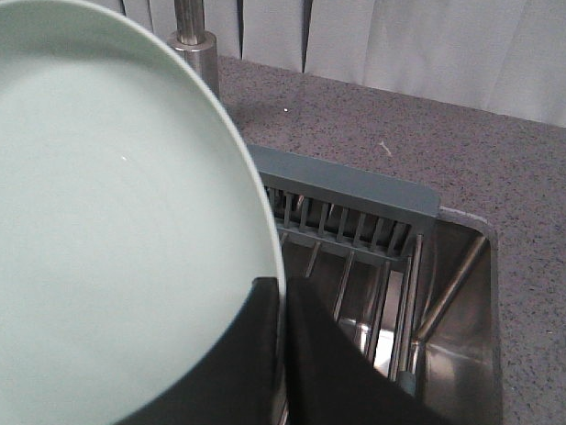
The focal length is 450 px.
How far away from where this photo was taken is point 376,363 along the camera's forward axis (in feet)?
1.105

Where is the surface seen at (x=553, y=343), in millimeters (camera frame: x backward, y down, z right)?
(-316, 89, 184)

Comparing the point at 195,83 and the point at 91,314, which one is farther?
the point at 91,314

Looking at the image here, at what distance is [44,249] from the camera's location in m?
0.169

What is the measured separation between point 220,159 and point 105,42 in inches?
2.23

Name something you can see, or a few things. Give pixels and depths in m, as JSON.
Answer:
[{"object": "drying rack", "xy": [344, 197], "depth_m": 0.412}]

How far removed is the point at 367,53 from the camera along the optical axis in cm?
51.9

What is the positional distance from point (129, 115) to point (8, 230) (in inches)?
2.58

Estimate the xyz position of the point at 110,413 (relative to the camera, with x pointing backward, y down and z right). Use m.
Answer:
(-0.156, 0.067, -0.057)

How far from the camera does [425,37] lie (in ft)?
1.583

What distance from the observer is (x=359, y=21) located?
49.0 cm

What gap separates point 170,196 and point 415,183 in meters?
0.317

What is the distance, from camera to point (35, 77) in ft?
0.555

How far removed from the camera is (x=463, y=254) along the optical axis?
39.8 cm

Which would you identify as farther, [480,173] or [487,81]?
[487,81]

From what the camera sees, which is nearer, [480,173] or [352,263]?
[352,263]

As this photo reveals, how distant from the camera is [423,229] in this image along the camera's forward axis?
40.5 cm
